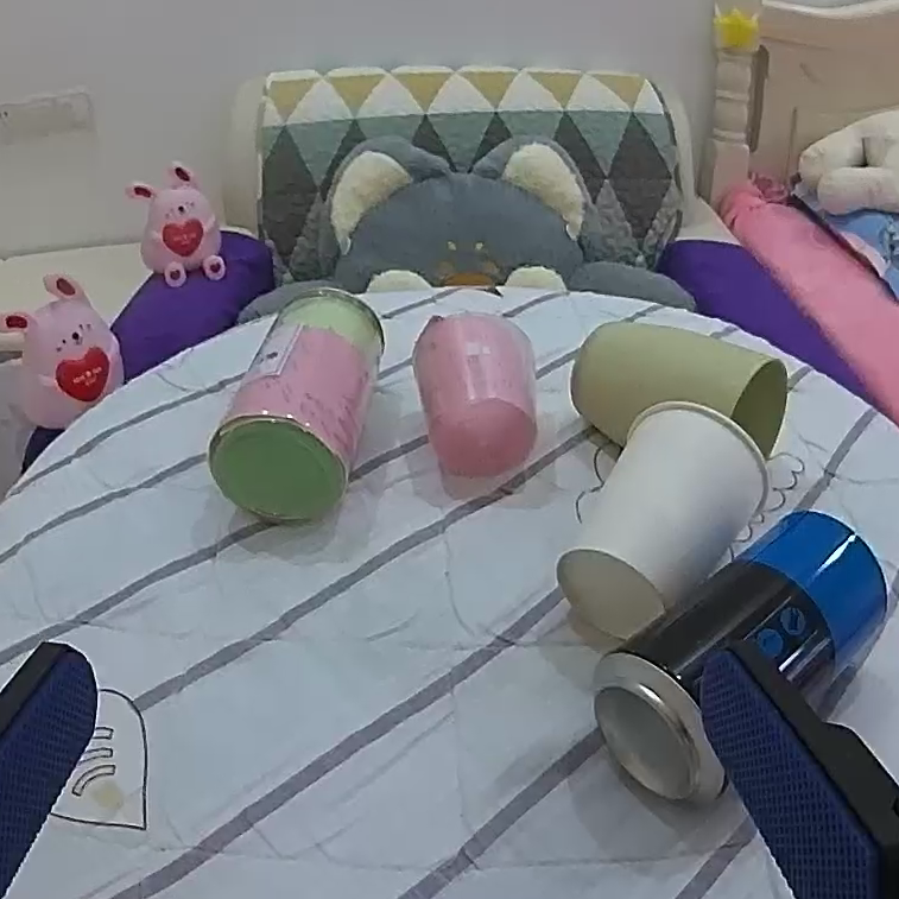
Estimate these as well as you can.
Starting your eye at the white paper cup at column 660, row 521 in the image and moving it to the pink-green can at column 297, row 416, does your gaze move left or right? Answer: Left.
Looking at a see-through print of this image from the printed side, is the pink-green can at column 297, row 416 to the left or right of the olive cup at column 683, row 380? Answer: Left.
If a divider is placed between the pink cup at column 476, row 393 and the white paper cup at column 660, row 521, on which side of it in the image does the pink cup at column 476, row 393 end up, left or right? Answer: Left.
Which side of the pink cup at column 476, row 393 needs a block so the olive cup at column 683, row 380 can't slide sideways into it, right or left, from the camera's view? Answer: Right.
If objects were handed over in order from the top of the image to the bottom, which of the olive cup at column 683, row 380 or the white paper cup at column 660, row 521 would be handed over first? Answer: The olive cup.
